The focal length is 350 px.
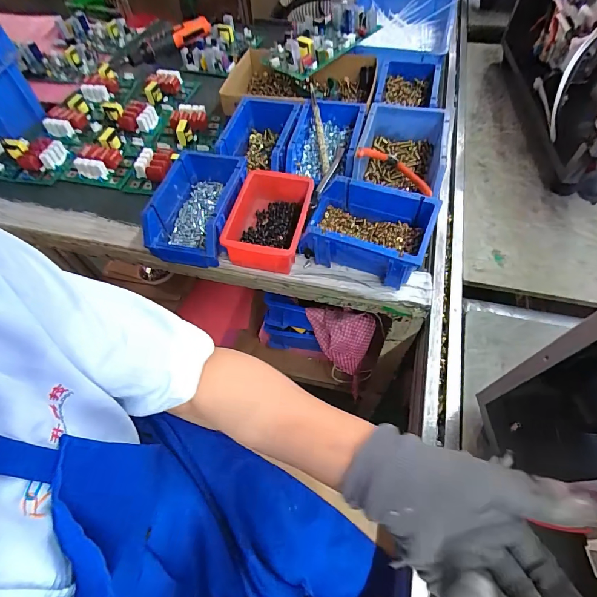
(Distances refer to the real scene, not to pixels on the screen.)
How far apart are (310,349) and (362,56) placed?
1.896 ft

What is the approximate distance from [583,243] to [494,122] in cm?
29.3

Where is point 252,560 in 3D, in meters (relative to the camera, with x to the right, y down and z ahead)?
(-0.053, 0.302, 0.399)

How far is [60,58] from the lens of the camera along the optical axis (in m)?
0.856

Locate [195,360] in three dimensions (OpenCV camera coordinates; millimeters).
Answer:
(-97, 58, 326)

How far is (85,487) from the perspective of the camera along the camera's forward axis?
238 millimetres

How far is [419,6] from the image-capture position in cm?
73.7

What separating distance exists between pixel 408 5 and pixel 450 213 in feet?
1.711

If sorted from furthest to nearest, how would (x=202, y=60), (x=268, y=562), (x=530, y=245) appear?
(x=202, y=60) > (x=530, y=245) > (x=268, y=562)

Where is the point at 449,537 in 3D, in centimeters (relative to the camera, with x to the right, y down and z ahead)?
(9.9, 15.6, 22.6)

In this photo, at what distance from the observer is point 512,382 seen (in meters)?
0.304

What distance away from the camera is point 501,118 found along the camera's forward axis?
2.130 feet

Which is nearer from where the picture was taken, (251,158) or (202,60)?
(251,158)

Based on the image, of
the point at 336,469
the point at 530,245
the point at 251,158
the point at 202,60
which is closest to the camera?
the point at 336,469

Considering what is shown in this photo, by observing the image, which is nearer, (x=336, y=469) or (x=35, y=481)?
(x=35, y=481)

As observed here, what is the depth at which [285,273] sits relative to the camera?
1.561 feet

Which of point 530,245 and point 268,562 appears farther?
point 530,245

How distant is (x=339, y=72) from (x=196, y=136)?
30.7 centimetres

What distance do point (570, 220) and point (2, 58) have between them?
1041 millimetres

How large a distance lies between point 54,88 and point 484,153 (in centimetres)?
93.2

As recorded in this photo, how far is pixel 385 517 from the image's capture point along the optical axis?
0.762ft

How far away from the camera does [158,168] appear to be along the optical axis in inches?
22.36

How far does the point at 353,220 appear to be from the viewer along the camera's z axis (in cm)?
48.9
